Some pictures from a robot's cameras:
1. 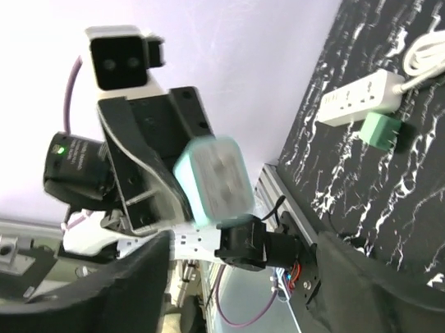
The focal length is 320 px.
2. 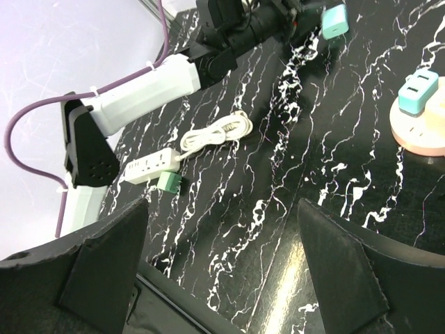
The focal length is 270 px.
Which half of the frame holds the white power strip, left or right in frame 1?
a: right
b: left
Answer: a
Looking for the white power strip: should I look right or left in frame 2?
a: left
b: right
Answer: a
